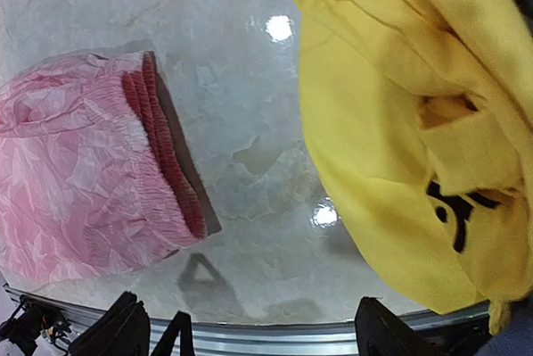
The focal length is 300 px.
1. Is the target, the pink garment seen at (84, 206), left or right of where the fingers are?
left
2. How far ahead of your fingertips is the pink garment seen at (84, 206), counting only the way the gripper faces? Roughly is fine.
approximately 0.19 metres
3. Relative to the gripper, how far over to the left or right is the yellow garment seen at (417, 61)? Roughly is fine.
right: 0.05 metres
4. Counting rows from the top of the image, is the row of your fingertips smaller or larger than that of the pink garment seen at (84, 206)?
larger
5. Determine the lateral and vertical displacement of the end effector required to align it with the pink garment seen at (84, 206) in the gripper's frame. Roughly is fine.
left: 0.18 metres; down: 0.08 metres
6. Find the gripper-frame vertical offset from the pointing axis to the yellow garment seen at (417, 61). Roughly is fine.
up: 0.08 metres
